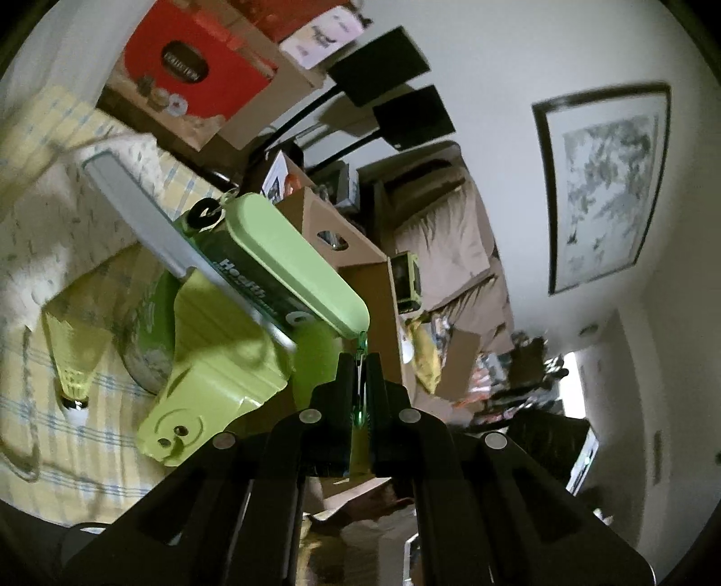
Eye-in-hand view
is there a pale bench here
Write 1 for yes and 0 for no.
0
grey flat bar visible? Write 1 for yes and 0 for no.
1
In this image, is the surface at column 227, row 442 over 20 centimetres away from the camera? Write 1 for yes and 0 for no.
0
Which has the larger distance to the camera, the surface at column 419, row 185 or the surface at column 388, row 486?
The surface at column 388, row 486.
